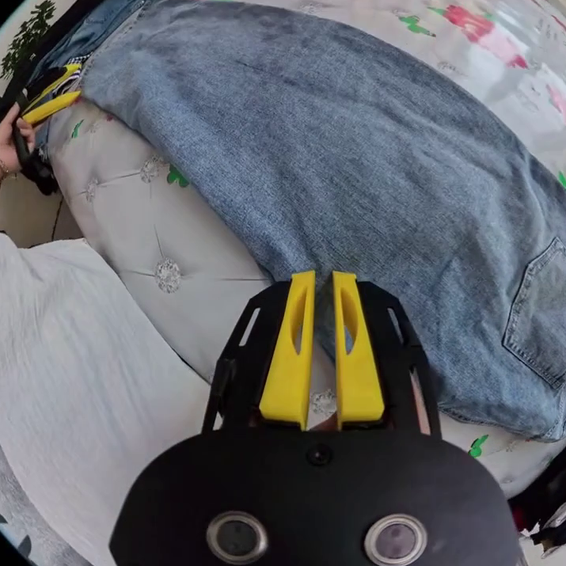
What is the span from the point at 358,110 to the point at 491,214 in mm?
158

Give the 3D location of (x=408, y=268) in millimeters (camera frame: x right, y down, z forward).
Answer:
(105, -12, 169)

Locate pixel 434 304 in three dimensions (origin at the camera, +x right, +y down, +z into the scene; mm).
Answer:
(129, 19, 162)

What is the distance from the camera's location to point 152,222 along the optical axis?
226 millimetres

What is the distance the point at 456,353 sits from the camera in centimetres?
15.5

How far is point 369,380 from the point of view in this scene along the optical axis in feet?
0.209

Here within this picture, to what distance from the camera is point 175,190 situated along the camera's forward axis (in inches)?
8.54

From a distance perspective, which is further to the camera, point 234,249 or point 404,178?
point 234,249

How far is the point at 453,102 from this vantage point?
0.135 meters

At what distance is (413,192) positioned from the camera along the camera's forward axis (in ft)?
0.520

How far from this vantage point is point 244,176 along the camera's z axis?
185 mm

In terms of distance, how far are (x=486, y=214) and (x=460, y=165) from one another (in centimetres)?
5.1

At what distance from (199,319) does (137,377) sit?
5.43 inches

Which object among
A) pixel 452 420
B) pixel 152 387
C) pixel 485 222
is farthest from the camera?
pixel 152 387

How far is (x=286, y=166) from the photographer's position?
0.599 ft

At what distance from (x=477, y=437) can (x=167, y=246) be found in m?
0.443

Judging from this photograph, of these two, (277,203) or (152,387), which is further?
(152,387)

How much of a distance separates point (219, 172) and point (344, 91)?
14.4 centimetres

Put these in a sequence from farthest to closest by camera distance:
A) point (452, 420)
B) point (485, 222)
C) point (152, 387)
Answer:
point (152, 387), point (452, 420), point (485, 222)

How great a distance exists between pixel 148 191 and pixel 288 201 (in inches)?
6.74

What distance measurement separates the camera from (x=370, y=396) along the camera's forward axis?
5.9 cm

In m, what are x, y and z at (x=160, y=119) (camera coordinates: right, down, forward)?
(-0.138, -0.172, 0.184)

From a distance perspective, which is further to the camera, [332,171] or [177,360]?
[177,360]
